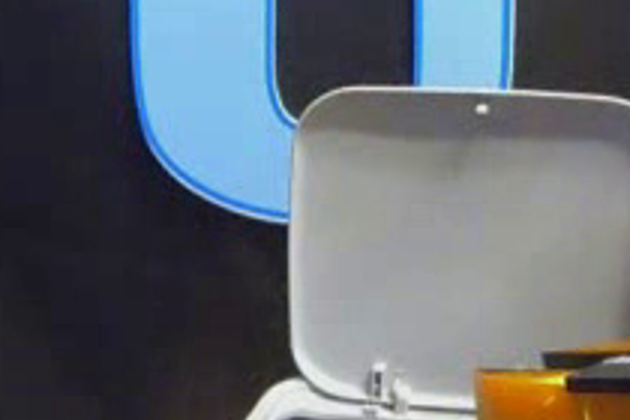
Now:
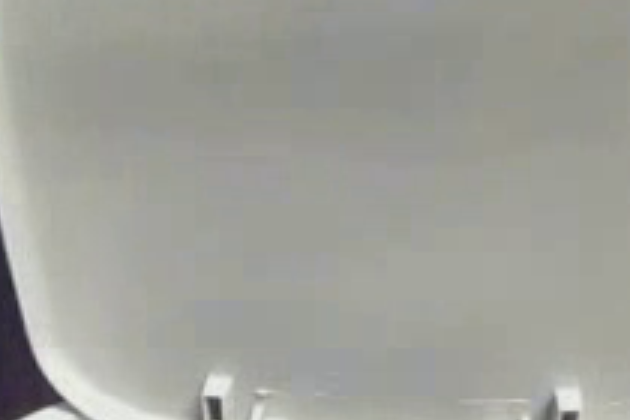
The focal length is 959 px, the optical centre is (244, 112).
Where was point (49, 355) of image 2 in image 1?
[298, 351]
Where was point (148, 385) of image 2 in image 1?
[346, 371]
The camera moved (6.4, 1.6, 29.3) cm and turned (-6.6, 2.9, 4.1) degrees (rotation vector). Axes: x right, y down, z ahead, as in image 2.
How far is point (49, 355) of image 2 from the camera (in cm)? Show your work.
Same point in image 1: (298, 351)
Lens distortion: too large to triangulate
Depth by eye ~ 24.3 cm
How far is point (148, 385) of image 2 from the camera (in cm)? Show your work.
Same point in image 1: (346, 371)
Lens distortion: too large to triangulate
Depth by eye ~ 24.6 cm
